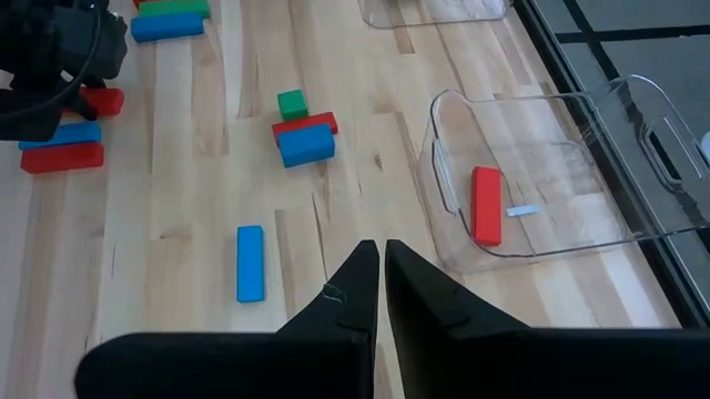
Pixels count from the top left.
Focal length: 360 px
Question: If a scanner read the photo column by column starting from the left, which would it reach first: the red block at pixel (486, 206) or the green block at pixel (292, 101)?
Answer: the green block

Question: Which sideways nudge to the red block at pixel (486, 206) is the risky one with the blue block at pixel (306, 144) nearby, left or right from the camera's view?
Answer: left

